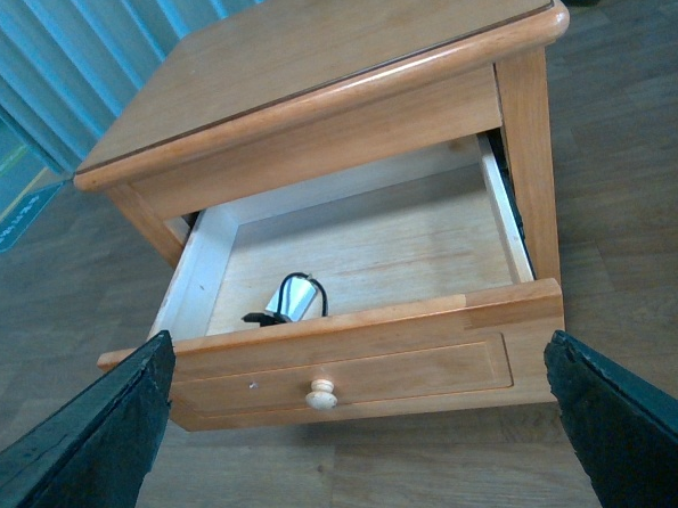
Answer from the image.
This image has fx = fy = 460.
(1) Along the tool's pointing axis, how far past the tip is the round knob at (321, 399) in meters?
Solution: 0.171 m
(2) With 0.3 m more along my pointing direction, would I still be short of the drawer at (441, 322)? Return a boolean.
Solution: false
(3) what's the side-to-side gap from the fingers to the drawer at (441, 322)
Answer in meters.
Solution: right: 0.076 m
(4) Please report the up or down distance, in the wrist camera image, between the gripper's pointing line and the round knob at (321, 399). Answer in meters.
Solution: down: 0.218 m
